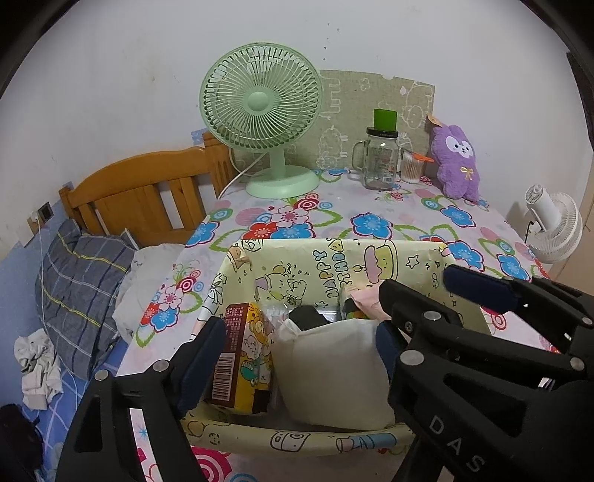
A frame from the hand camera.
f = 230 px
Query: From this vantage point, how far off is the spot at (x=220, y=144) (cm)?
Result: Approximately 52.6 centimeters
Query: Need depth of the cotton swab pot at (x=410, y=168) from the camera. In cm, please.
Result: Approximately 50.2 centimeters
Query: From where the camera sits, does the pale yellow cartoon-print box at (x=333, y=260) lie nearer than the purple plush at (x=459, y=163)?
Result: Yep
Query: Range to the yellow cartoon pack at (x=241, y=352) (cm)?
Result: Approximately 12.7 centimeters
Query: How much extra distance from the camera does the spot at (x=149, y=148) have compared with the white pouch at (x=333, y=371) (cm)?
Result: Approximately 42.4 centimeters
Query: Please tell me the depth of the wooden headboard at (x=145, y=193) as seen from the camera. In cm, please.
Result: Approximately 63.3 centimeters
Query: Report the depth value at the spot at (x=208, y=172). In cm, please.
Result: Approximately 58.9 centimeters
Query: I'm wondering how far the green fan at (x=260, y=122) is from the green lid at (x=385, y=120). In cm, please.
Result: Approximately 25.9 centimeters
